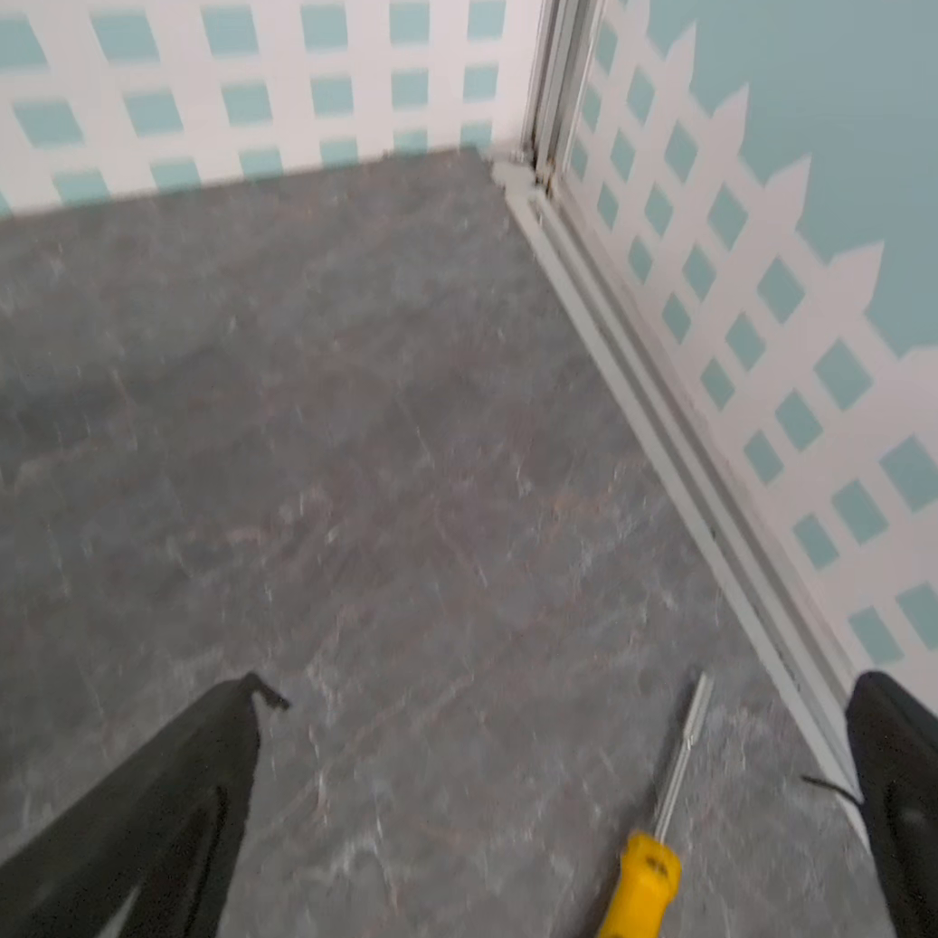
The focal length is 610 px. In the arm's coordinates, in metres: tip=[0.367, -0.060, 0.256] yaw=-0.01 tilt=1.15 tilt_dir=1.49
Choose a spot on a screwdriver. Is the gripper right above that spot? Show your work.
Screwdriver: at (646, 889)
Spot straight below the gripper: (468, 851)
Offset right in the image ≈ 0.076 m
Offset up in the image ≈ -0.012 m
Image right, in the arm's axes = (cos(yaw), sin(yaw)) = (cos(-0.01), sin(-0.01)) = (1.000, -0.010)
Image up, in the arm's axes = (-sin(yaw), cos(yaw)) = (0.010, 1.000)
Move = offset right × image right + offset up × image up = 0.076 × (1.000, -0.010) + (-0.012) × (0.010, 1.000) = (0.076, -0.013) m
New position = tip + move = (0.367, -0.060) + (0.076, -0.013) = (0.443, -0.073) m
Length of the move = √(0.076² + (-0.013)²) = 0.077 m
Lined up (within 0.02 m)? 0.077 ≥ 0.02, so no
